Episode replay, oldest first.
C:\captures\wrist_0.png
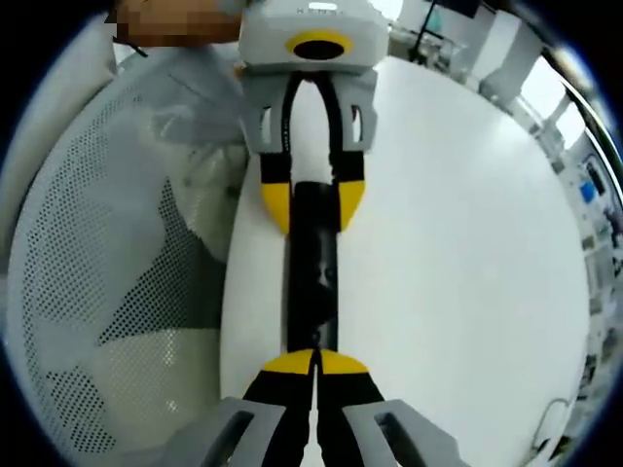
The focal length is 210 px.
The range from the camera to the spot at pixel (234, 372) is fourteen centimetres.
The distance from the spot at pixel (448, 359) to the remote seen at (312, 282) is sixteen centimetres.
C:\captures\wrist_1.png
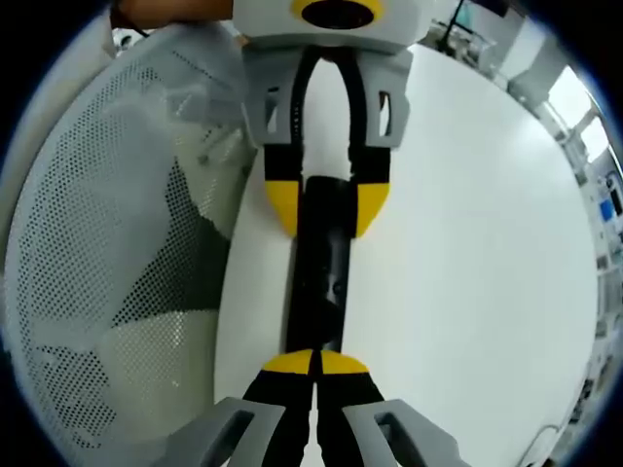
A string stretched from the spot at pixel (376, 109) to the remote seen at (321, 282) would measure eleven centimetres.
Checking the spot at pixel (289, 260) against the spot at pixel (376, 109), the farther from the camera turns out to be the spot at pixel (289, 260).
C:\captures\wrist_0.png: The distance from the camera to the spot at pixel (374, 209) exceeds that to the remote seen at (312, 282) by four centimetres.
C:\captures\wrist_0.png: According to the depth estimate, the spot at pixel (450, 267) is eighteen centimetres from the camera.
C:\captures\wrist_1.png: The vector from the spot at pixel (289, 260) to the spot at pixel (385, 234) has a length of eight centimetres.
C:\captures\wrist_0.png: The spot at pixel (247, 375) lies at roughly fourteen centimetres from the camera.
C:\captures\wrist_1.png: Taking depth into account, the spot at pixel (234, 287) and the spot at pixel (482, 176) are thirty centimetres apart.
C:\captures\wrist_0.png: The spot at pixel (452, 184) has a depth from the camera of twenty-two centimetres.
